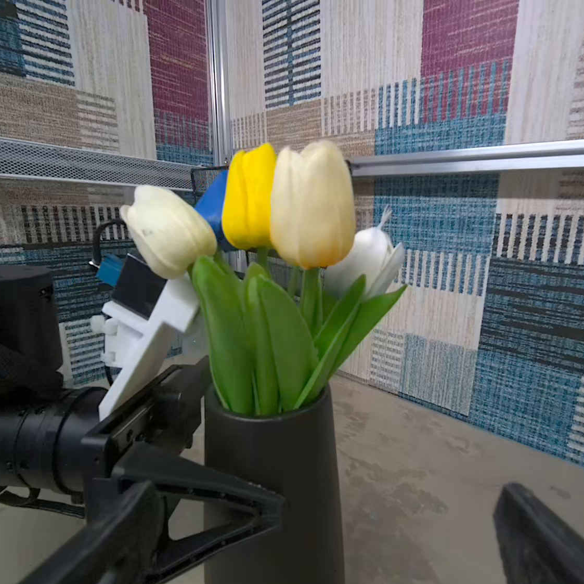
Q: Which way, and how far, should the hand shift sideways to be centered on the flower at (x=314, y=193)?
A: left: 0.3 cm
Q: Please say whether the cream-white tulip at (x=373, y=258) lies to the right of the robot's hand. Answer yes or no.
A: yes
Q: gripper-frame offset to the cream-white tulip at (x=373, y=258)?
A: right: 2.5 cm; up: 2.8 cm; forward: 10.8 cm
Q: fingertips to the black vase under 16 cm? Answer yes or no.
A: yes
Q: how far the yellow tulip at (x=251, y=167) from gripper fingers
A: 12.8 cm
